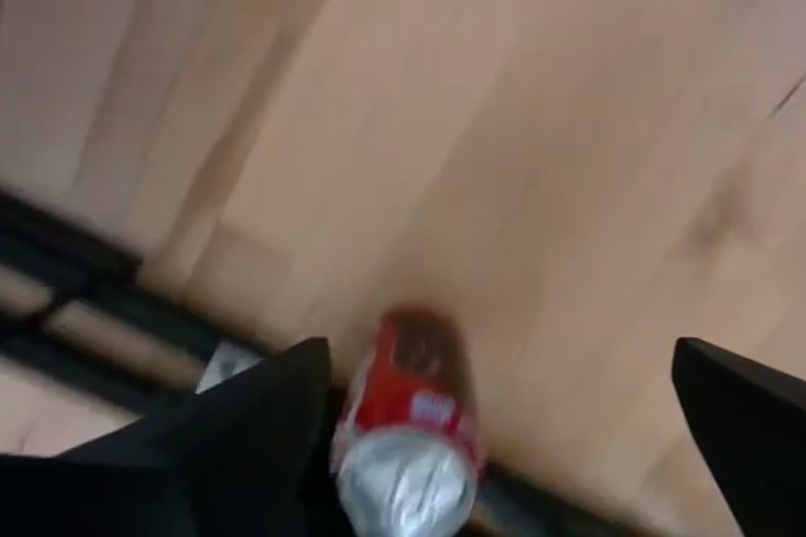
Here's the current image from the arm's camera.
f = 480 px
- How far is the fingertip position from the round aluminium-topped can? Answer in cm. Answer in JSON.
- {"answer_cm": 8.5}
